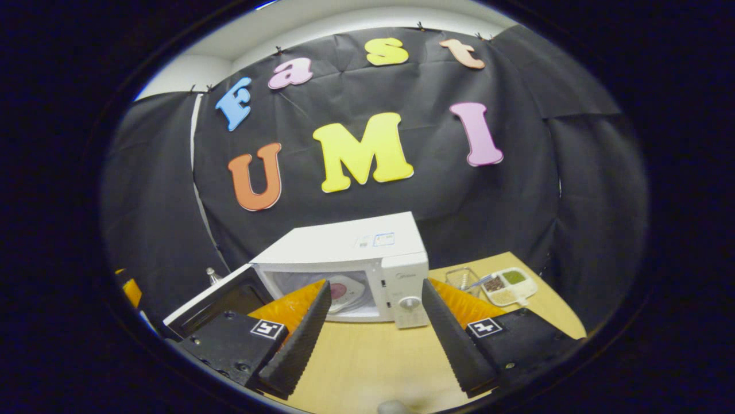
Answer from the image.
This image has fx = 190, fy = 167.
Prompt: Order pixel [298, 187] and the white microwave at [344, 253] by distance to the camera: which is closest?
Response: The white microwave at [344, 253].

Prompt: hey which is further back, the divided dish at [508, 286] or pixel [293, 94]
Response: Pixel [293, 94].

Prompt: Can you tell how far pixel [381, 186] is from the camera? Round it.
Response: 70cm.

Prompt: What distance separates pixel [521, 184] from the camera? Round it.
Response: 60cm.

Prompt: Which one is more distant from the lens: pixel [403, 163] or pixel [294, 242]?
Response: Pixel [403, 163].

